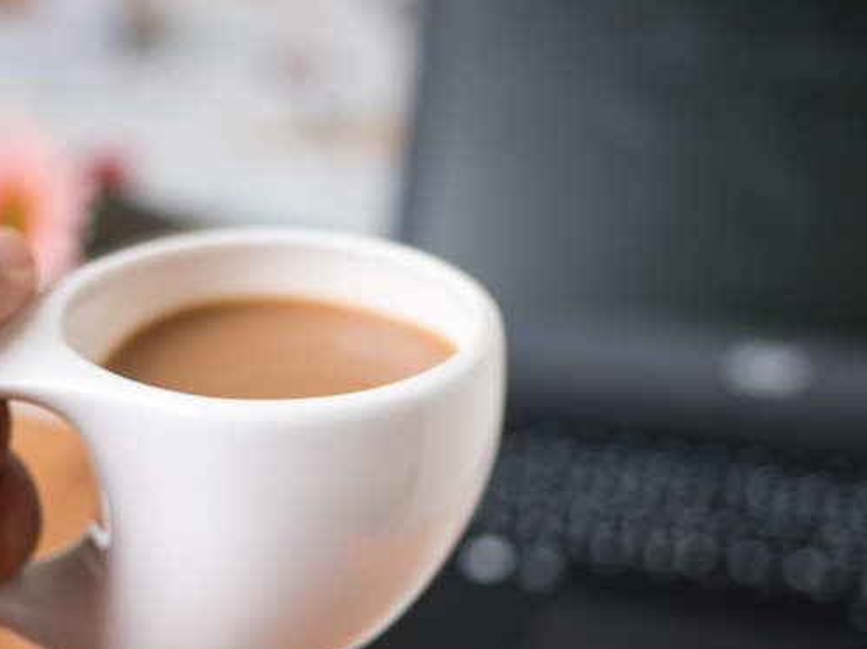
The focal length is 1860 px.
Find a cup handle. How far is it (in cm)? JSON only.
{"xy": [62, 392], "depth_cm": 32.6}
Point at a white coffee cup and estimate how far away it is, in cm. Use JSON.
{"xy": [243, 476], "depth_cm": 32.3}
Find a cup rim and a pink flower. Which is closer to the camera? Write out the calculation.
Cup rim: at (297, 237), depth ≈ 39.4 cm
Pink flower: at (6, 193), depth ≈ 60.6 cm
Depths: 39.4 < 60.6
Closer: cup rim
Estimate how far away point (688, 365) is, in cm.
61.3
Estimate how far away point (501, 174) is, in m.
0.613
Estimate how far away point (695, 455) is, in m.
0.596
